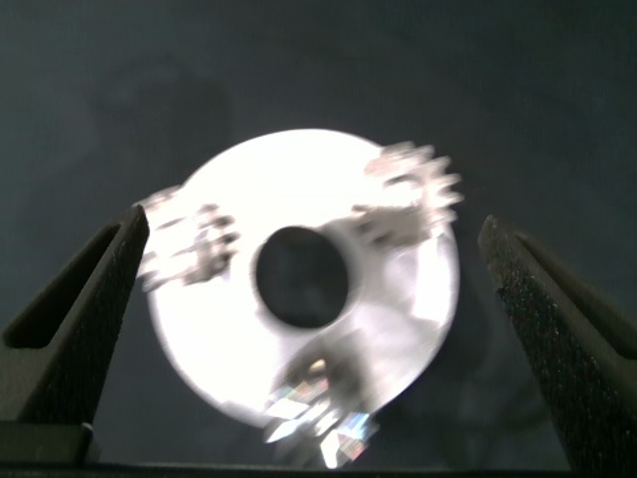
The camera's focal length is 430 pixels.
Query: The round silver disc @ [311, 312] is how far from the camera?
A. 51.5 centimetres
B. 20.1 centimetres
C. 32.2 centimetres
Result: B.
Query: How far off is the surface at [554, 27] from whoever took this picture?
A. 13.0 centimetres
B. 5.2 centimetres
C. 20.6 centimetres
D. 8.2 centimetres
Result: C.
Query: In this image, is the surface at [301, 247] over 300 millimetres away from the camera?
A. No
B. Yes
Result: A.
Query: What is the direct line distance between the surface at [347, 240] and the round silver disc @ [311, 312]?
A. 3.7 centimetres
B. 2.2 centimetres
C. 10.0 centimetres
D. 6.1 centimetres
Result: A.
